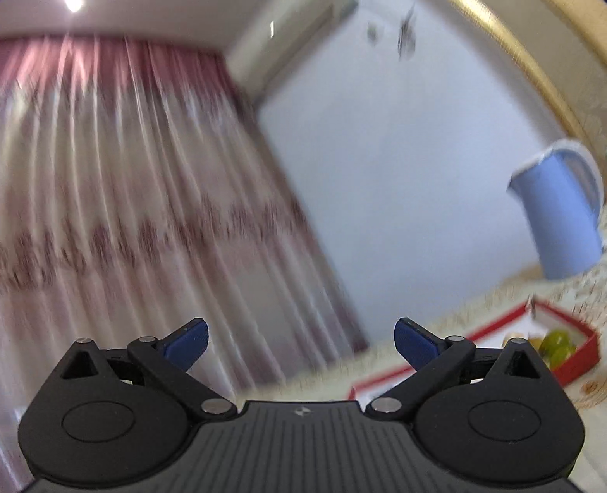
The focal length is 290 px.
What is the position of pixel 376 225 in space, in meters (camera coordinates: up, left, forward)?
(0.098, -0.333, 1.299)

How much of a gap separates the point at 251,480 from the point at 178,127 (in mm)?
1474

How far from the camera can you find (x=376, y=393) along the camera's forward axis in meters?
0.400

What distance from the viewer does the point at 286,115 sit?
152.3 cm

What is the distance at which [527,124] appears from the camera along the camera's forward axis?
2.547 feet

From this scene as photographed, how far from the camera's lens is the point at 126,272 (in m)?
0.821

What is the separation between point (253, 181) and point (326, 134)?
0.442 metres

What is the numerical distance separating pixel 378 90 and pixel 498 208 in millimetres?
752

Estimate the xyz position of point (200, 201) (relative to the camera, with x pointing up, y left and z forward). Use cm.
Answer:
(18.6, 42.4, 113.6)

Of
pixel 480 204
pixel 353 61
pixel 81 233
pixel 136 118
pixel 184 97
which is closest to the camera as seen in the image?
pixel 81 233

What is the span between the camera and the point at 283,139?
1.547m

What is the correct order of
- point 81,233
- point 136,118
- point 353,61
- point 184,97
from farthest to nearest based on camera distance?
point 184,97
point 353,61
point 136,118
point 81,233

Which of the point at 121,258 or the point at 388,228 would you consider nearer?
the point at 121,258

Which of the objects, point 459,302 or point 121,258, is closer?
point 121,258

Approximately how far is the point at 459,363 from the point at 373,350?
626 millimetres

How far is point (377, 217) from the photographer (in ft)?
4.237

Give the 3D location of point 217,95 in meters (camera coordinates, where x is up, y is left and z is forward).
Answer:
(0.912, 0.516, 1.525)

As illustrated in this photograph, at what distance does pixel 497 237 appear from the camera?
3.209 feet

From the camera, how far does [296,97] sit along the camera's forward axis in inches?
57.77

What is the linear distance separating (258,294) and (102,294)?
1.971ft

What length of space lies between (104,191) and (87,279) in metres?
0.345

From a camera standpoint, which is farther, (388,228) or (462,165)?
(388,228)

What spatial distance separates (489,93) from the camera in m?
0.851
